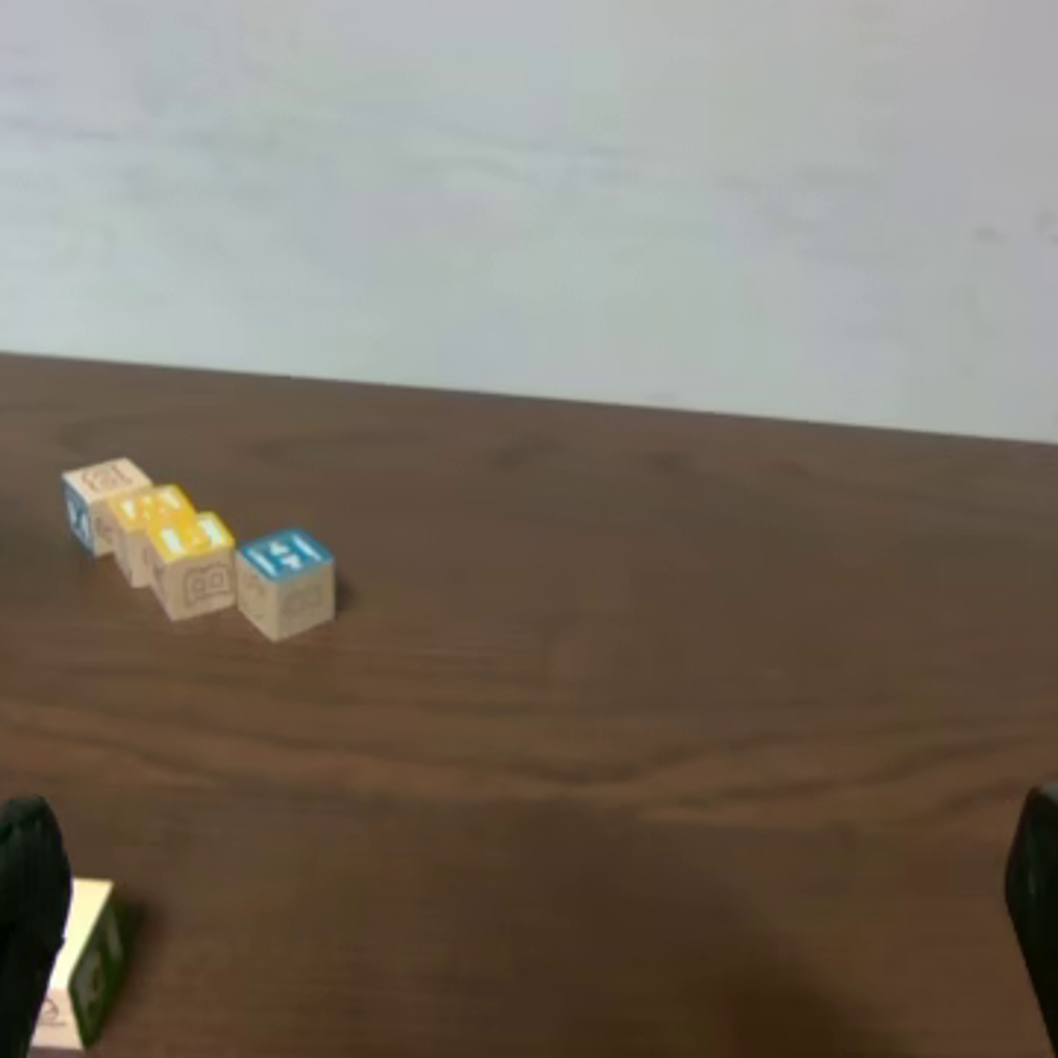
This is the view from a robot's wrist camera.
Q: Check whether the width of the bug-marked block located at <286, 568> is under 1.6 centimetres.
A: No
